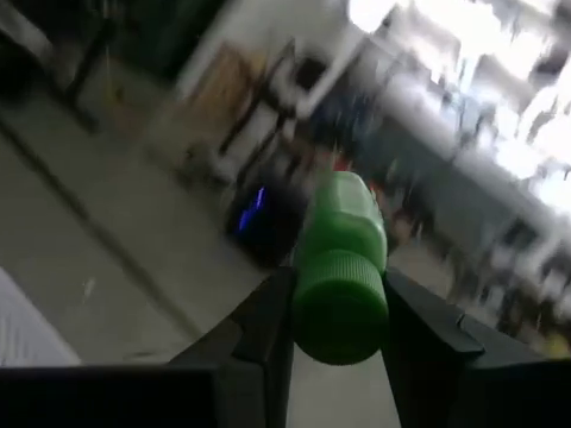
Q1. Which of the cap located at (x=339, y=312) and point (x=32, y=213) is the camera farther from?
A1. Point (x=32, y=213), by depth.

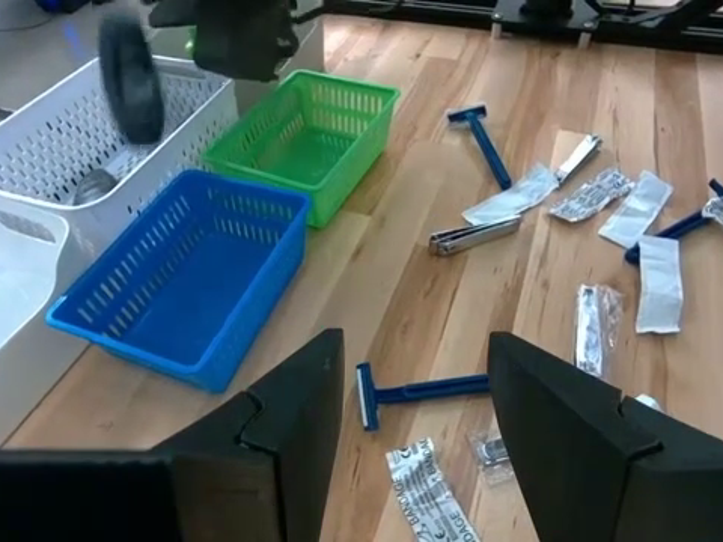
Q2. Which of the blue razor located at (x=414, y=390) and point (x=600, y=232) is the camera farther from?
A2. Point (x=600, y=232), by depth.

